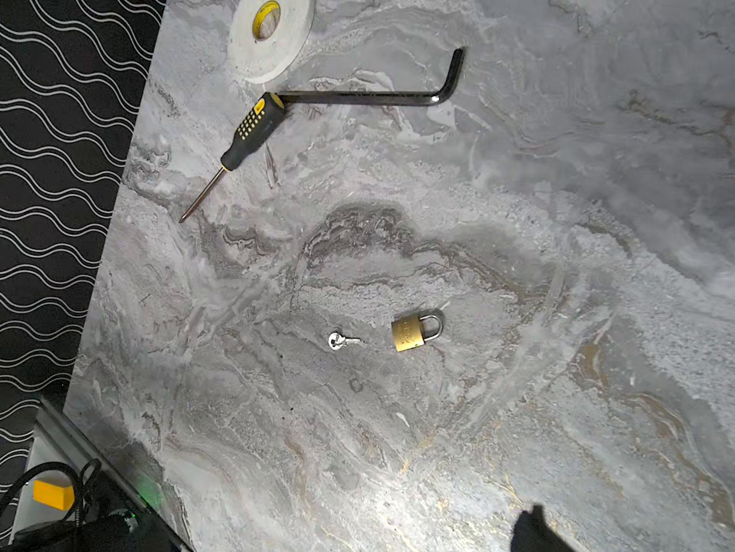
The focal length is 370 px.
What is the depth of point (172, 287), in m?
0.479
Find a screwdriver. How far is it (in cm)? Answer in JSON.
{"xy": [264, 117], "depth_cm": 38.7}
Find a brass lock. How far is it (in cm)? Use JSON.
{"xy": [409, 338], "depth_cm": 30.6}
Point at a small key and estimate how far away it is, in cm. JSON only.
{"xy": [338, 340], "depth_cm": 35.0}
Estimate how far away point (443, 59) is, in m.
0.320
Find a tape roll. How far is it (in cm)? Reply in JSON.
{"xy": [272, 24], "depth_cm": 42.0}
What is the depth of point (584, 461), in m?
0.250
